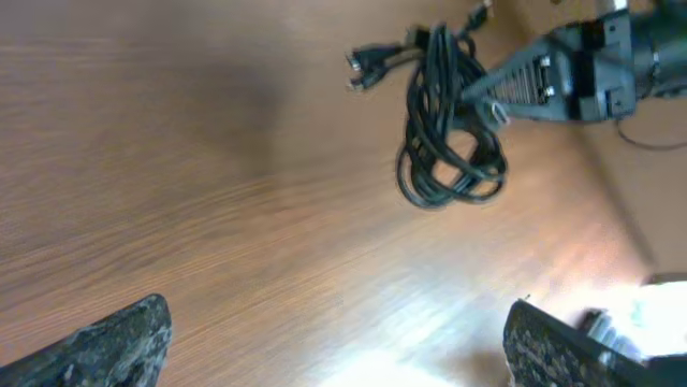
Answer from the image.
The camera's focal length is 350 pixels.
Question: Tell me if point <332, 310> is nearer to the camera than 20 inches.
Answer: Yes

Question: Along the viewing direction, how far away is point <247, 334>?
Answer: 11.2 inches

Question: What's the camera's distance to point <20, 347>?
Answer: 8.4 inches

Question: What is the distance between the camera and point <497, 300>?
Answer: 18.1 inches

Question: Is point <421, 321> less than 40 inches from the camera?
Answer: Yes

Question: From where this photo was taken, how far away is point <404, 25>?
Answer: 22.1 inches

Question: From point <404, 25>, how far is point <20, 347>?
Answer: 23.1 inches

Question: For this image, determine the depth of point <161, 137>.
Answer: 11.9 inches

